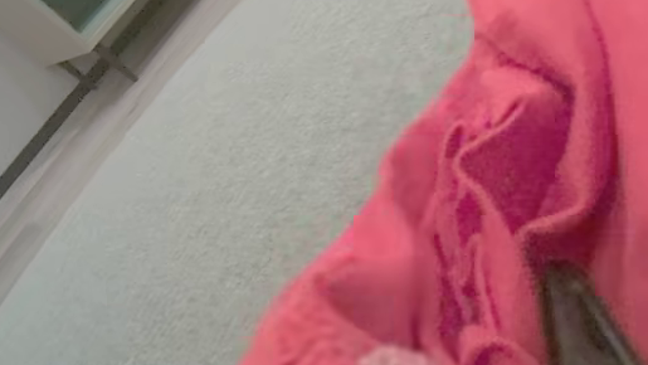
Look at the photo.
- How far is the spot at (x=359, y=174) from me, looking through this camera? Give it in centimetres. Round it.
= 24
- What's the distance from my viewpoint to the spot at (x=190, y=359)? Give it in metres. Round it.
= 0.24
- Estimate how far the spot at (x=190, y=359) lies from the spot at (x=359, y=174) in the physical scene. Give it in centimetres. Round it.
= 10
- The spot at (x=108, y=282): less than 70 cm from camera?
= yep
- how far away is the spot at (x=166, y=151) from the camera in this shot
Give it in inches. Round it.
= 17
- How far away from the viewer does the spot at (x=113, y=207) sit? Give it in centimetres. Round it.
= 43
